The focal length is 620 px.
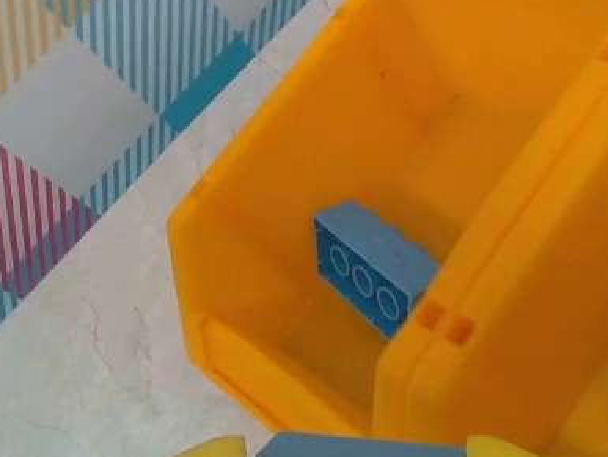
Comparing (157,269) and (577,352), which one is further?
(157,269)

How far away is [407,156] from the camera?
0.28 meters

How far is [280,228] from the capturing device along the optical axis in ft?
0.82

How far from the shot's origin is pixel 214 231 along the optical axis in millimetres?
234

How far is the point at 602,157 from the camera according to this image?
0.15 meters

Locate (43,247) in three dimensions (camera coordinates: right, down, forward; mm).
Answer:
(-193, 14, 472)

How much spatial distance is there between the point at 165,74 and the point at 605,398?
378 mm

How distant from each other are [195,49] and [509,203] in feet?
1.19

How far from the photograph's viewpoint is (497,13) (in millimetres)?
218

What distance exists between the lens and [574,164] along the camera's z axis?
5.87 inches

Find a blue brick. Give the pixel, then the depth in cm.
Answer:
[368,266], 22.7 cm

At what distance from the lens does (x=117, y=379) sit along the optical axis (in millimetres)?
320

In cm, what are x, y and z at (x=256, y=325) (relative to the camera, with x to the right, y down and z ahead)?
(-1.9, 4.0, 25.7)

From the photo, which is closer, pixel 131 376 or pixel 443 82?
pixel 443 82

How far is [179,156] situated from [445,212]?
20.2 cm

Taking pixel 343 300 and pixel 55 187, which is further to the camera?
pixel 55 187

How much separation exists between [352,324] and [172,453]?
0.10 meters

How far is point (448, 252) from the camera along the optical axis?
0.815 ft
